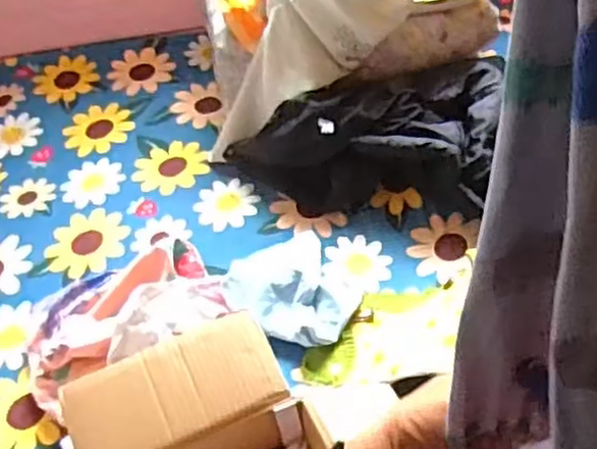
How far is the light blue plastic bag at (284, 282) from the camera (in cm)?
124.1
